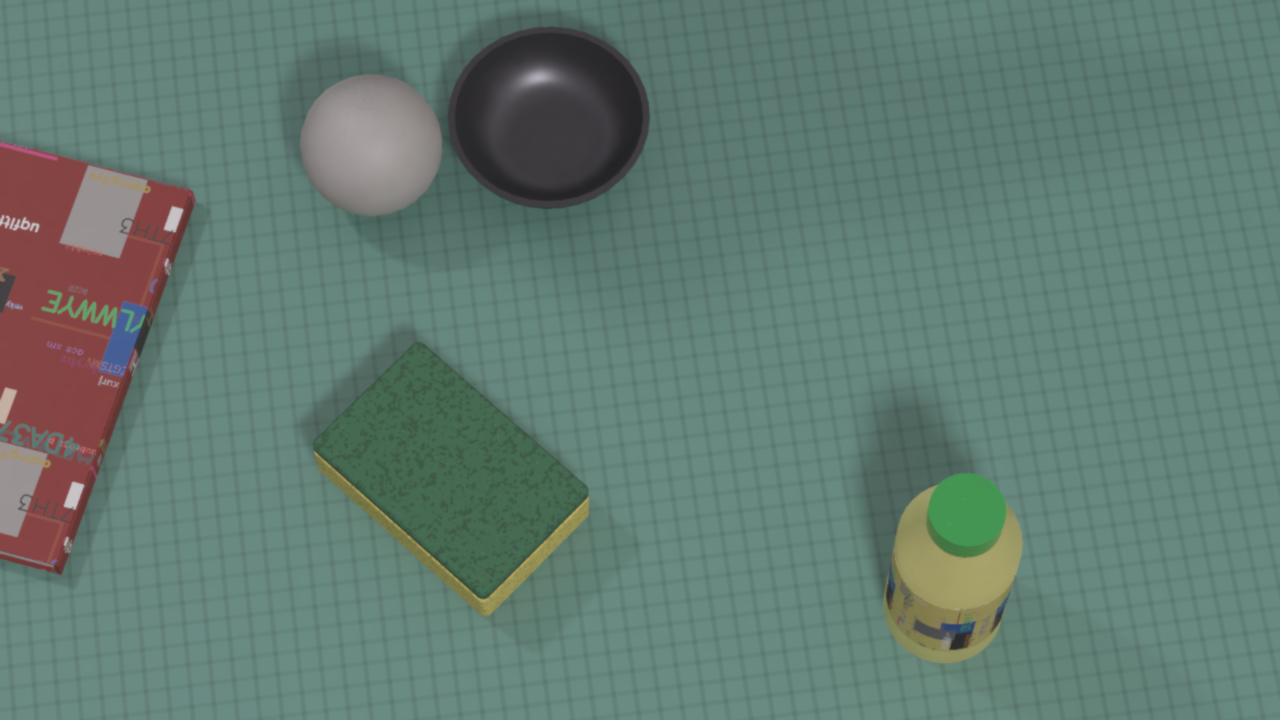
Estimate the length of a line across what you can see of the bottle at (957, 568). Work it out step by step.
Actual size ~ 4.8 cm
Opposite edges: (893, 550), (1012, 584)
Size in pixels = sqrt((1012 - 893)**2 + (584 - 550)**2) = 124 px
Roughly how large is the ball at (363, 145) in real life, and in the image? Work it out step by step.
Actual size ~ 5.9 cm
Opposite edges: (300, 145), (441, 145)
Size in pixels = 441 - 300 = 141 px
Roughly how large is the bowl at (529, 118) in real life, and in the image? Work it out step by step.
Actual size ~ 8.7 cm
Opposite edges: (448, 118), (649, 118)
Size in pixels = 649 - 448 = 201 px
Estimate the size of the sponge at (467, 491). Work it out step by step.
Actual size ~ 10.3 cm
Opposite edges: (360, 395), (543, 559)
Size in pixels = sqrt((543 - 360)**2 + (559 - 395)**2) = 246 px
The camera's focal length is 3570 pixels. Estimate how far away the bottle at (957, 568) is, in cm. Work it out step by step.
Distance = focal length * actual size / size in pixels = 3570 * 4.8 / 124 = 138.2 cm
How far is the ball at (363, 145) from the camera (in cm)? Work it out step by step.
Distance = focal length * actual size / size in pixels = 3570 * 5.9 / 141 = 149.4 cm
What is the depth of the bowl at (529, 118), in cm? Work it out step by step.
Distance = focal length * actual size / size in pixels = 3570 * 8.7 / 201 = 154.5 cm
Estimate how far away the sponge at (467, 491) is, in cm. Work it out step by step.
Distance = focal length * actual size / size in pixels = 3570 * 10.3 / 246 = 149.5 cm
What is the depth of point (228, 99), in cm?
156.8
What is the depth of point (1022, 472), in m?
1.501
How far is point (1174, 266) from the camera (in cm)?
153.8
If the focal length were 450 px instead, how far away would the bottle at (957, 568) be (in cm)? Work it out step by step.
Distance = focal length * actual size / size in pixels = 450 * 4.8 / 124 = 17.4 cm
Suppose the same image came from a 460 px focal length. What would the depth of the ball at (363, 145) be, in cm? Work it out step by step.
Distance = focal length * actual size / size in pixels = 460 * 5.9 / 141 = 19.2 cm
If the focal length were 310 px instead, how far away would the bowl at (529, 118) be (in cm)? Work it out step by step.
Distance = focal length * actual size / size in pixels = 310 * 8.7 / 201 = 13.4 cm
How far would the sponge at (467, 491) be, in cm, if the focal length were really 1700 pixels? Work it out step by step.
Distance = focal length * actual size / size in pixels = 1700 * 10.3 / 246 = 71.2 cm
